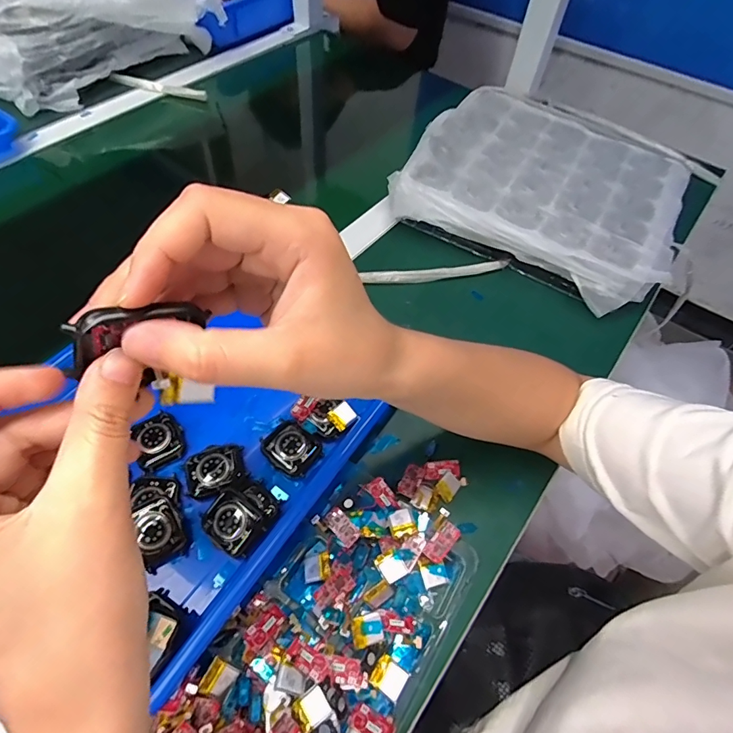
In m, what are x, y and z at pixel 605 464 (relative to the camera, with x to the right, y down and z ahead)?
(0.154, 0.063, 0.290)

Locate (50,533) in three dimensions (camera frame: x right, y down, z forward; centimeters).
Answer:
(-8.9, 4.7, 12.7)

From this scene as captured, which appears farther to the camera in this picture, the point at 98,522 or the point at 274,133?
the point at 274,133

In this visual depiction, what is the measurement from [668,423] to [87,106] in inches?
30.70

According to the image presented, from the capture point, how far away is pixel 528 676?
0.400m

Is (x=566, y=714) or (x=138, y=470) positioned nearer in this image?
(x=566, y=714)

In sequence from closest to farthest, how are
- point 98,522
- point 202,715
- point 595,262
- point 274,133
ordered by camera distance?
1. point 98,522
2. point 202,715
3. point 595,262
4. point 274,133

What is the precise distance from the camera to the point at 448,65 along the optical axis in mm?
1042

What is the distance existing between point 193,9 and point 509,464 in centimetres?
76.6

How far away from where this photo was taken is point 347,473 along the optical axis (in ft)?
1.179

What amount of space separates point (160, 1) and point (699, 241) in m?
1.090

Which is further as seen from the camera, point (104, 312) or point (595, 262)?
point (595, 262)

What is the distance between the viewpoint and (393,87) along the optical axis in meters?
0.969

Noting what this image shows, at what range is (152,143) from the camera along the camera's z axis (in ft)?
2.541

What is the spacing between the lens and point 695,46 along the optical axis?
696mm

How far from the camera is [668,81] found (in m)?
0.779

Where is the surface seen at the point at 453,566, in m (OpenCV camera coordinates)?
(0.064, 0.147, 0.331)

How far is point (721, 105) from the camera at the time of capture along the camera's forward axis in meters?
0.761

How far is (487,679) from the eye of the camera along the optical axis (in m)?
0.413

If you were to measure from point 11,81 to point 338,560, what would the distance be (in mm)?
737

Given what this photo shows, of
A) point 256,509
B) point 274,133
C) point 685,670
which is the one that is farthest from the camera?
point 274,133

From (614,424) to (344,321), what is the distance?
20.5 centimetres

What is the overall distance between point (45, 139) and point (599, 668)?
811 millimetres
